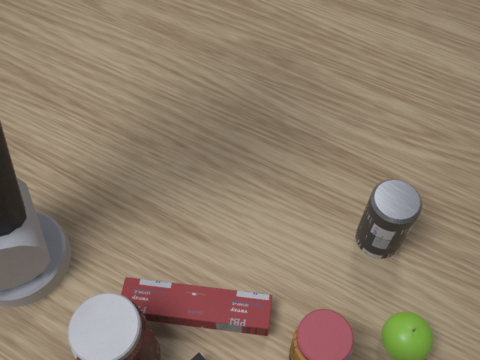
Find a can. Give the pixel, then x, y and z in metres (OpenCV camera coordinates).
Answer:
(388,218), at (0.188, 0.049, 0.671)

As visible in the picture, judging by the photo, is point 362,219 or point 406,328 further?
point 362,219

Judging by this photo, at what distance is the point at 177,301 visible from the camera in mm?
706

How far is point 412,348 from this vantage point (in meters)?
0.65

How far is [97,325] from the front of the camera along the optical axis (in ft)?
1.90

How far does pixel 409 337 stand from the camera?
65.4 centimetres

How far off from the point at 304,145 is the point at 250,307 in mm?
301

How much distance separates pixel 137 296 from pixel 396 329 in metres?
0.34

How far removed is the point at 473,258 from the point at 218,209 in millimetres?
382

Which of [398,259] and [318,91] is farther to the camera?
[318,91]

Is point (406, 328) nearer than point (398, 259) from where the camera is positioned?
Yes

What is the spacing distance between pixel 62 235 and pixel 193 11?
52.7 cm

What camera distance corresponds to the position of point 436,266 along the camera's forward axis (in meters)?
0.76

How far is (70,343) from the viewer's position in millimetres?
568

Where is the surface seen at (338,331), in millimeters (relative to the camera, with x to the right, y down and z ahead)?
(114, 176, 612)

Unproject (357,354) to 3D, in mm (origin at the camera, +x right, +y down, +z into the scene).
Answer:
(155, 231, 701)

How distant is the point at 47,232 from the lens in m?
0.76

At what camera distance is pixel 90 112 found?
3.012 ft
